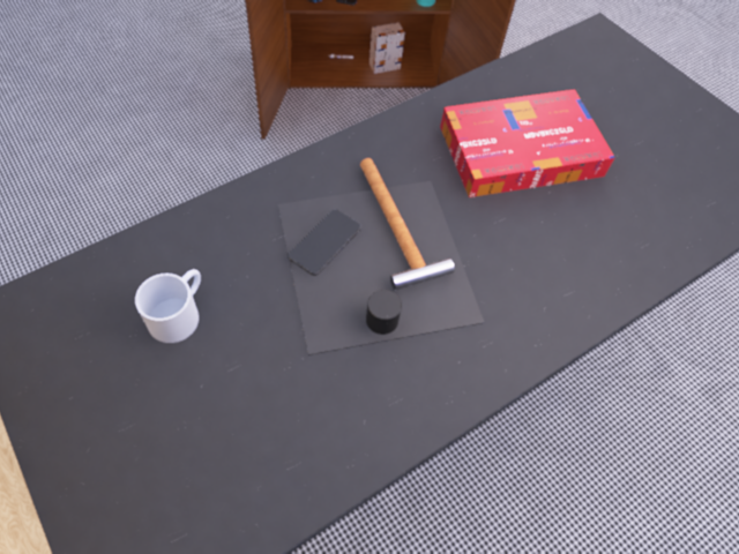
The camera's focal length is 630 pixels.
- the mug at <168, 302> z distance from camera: 1.05 m.
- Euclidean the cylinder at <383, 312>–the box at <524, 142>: 0.47 m.
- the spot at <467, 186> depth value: 1.22 m.
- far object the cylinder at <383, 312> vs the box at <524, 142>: The box.
